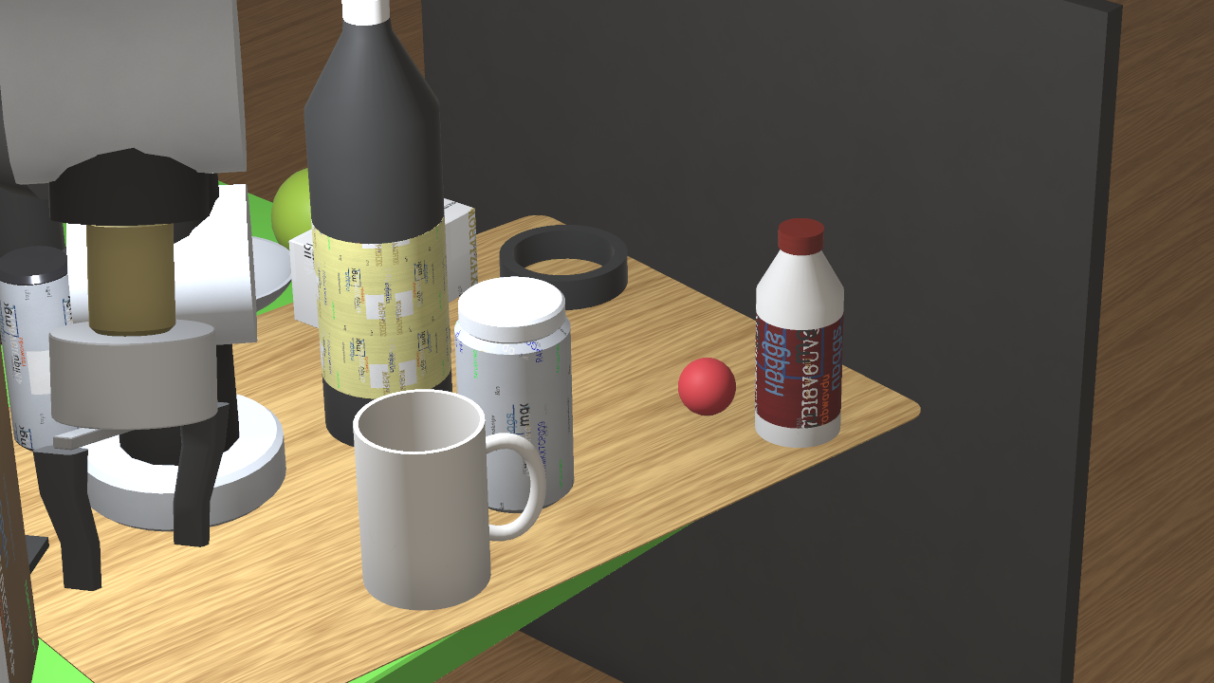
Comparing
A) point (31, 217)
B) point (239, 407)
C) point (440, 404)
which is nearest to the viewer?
point (440, 404)

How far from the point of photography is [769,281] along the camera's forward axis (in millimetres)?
1903

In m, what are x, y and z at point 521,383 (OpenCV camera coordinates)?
(-0.054, 0.027, 1.819)

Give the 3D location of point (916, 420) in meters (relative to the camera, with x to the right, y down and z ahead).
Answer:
(0.255, 0.065, 2.374)

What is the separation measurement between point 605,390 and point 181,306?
347 millimetres

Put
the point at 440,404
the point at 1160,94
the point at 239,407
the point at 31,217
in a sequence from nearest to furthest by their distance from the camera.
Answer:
the point at 440,404 < the point at 239,407 < the point at 31,217 < the point at 1160,94

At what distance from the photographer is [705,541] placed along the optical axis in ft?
8.55

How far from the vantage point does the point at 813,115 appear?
7.638 feet

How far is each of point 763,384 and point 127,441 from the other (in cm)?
42.2

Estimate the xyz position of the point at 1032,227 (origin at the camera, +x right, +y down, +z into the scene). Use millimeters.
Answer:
(327, -88, 2216)

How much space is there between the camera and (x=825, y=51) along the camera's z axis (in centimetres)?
229.4

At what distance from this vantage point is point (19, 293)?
6.191 feet

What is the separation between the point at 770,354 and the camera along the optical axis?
6.284 feet

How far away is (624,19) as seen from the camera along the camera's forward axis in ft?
7.99

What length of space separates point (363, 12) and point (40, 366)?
12.86 inches

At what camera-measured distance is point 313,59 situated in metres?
4.16

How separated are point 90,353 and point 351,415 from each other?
1.766 feet

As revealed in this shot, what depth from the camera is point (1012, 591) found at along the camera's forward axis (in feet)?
7.78

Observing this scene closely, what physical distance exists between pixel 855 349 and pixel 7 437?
36.16 inches

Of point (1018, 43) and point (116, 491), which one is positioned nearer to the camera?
point (116, 491)

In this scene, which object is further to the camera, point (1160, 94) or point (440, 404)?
point (1160, 94)

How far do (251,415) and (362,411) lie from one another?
0.577ft

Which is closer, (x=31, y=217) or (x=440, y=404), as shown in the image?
(x=440, y=404)
